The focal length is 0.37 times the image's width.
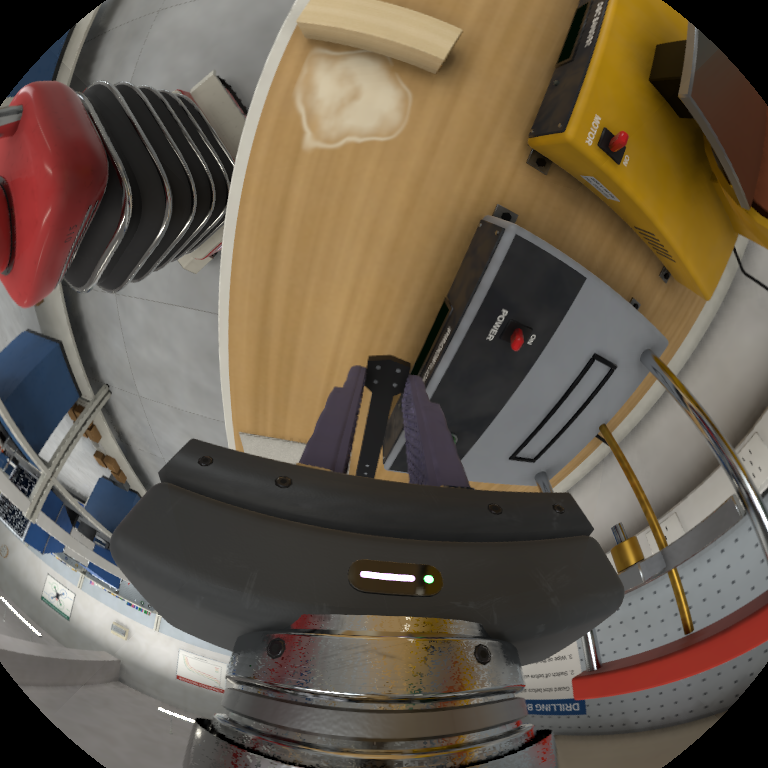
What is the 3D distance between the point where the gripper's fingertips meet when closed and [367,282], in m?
0.12

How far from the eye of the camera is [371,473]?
0.28 meters

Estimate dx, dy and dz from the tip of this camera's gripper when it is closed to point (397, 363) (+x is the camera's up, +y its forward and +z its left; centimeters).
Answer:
(1.5, -1.5, -0.9)

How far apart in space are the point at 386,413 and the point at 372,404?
0.01 m

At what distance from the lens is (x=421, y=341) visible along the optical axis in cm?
30.8

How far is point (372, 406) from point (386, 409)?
0.037 ft

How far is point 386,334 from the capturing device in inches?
11.87

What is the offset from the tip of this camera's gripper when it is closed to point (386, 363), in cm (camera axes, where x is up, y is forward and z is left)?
(1.5, -1.4, -0.1)

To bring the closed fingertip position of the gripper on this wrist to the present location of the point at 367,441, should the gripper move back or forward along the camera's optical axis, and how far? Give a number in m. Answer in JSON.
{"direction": "forward", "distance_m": 0.040}

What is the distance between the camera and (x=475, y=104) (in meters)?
0.15

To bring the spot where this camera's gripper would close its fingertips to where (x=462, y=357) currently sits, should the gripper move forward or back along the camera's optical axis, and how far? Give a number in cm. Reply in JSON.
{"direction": "forward", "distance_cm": 2.9}

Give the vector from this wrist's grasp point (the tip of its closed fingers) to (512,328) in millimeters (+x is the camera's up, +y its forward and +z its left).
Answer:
(47, 8, -105)

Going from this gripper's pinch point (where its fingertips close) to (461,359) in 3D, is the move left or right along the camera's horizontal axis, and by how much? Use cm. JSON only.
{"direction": "right", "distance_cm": 6.6}

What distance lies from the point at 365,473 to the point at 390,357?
142 mm

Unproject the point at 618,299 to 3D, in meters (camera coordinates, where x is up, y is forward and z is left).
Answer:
(0.079, 0.196, -0.219)

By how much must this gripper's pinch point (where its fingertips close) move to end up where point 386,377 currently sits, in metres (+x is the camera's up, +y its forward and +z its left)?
(0.006, -0.007, -0.001)

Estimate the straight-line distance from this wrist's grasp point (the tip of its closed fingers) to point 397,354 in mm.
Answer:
116

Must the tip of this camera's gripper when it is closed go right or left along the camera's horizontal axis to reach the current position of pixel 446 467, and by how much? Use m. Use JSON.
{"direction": "right", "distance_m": 0.024}

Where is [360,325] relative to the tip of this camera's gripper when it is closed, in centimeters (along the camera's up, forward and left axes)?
(6.2, 8.6, 2.5)

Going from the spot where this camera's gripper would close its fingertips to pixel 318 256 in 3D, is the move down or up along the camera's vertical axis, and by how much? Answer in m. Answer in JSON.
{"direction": "up", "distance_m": 0.121}
